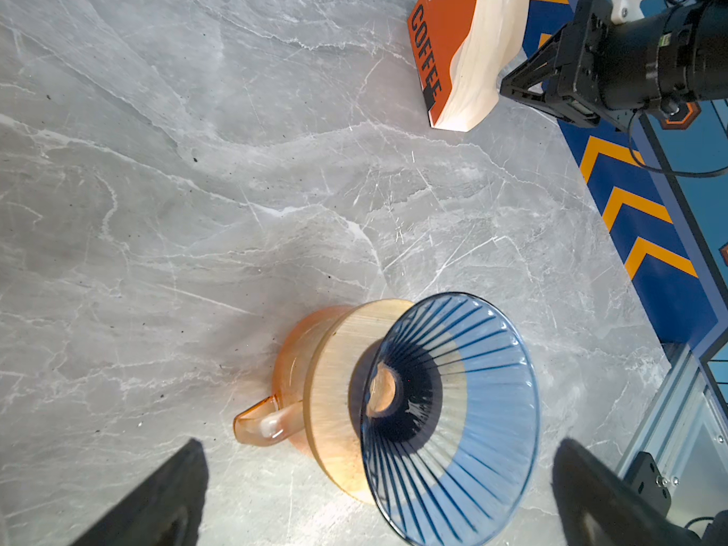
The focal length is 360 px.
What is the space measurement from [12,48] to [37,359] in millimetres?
185

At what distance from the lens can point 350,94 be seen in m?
0.342

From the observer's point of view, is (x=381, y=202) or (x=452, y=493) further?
(x=381, y=202)

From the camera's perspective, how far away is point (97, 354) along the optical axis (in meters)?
0.228

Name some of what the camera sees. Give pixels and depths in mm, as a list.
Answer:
- wooden collar (332,386): 184 mm
- amber carafe (267,424): 192 mm

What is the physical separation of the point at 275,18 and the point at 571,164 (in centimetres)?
42.1

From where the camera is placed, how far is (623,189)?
52.5cm

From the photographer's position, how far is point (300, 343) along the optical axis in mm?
264

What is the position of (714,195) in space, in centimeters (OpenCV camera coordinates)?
(46.5, -9.7, 44.3)

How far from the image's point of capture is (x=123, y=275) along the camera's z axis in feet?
0.788

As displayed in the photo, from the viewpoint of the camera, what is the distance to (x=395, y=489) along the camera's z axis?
156 millimetres

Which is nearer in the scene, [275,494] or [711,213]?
[275,494]

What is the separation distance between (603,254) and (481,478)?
438mm

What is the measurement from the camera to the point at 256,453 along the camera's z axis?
257mm

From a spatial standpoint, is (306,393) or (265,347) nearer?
(306,393)

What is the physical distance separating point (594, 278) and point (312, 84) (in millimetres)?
421

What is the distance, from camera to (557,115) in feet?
0.974

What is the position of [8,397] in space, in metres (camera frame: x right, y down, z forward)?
(-0.193, 0.063, 0.209)
